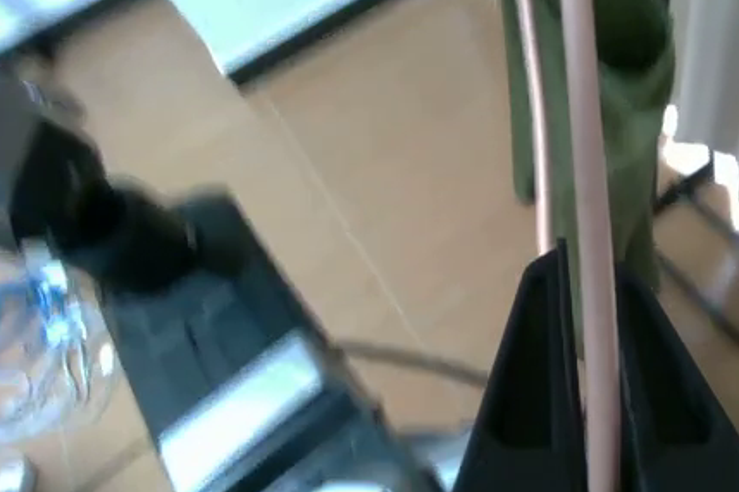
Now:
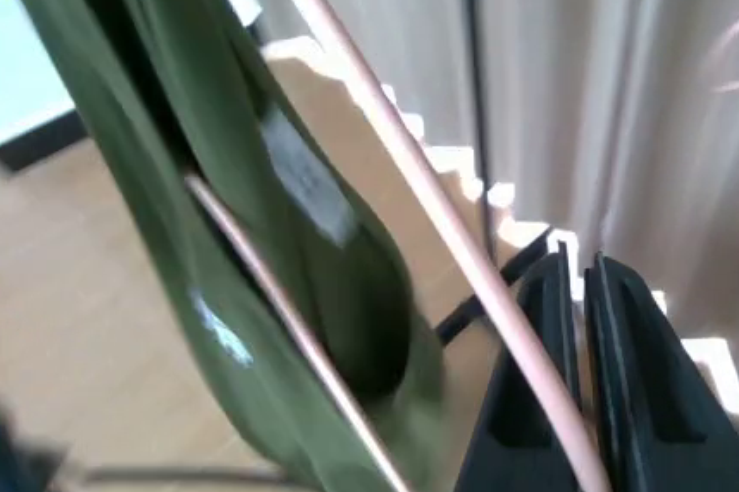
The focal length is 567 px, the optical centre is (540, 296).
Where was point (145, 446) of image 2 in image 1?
[333, 321]
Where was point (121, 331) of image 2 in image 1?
[318, 222]
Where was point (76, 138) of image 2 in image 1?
[288, 54]
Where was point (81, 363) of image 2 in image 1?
[287, 247]
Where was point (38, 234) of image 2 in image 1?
[258, 137]
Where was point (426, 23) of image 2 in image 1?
out of view
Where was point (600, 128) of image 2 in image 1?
out of view
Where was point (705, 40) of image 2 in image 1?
out of view
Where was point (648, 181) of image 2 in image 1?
out of view
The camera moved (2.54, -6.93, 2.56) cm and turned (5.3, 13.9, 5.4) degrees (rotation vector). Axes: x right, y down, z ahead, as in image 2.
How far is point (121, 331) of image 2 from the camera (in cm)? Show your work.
Same point in image 1: (318, 222)
Lens distortion: small
With the camera's turn undone = (318, 222) rotated by (-5.3, -13.9, -5.4) degrees = (137, 299)
Parallax in y = 299 - 331 = -32 px
Pixels from centre = 299 - 296 = 3 px
Depth = (focal length · move down - pixels from centre · move ahead) / parallax = (567 · (-6.93) - 3 · 2.56) / (-32) = (-3929.31 - 7.68) / (-32) = -3936.99 / (-32) = 123.0 cm
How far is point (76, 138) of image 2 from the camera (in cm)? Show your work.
Same point in image 1: (288, 54)
Lens distortion: too large to triangulate
Depth ≈ 149.6 cm
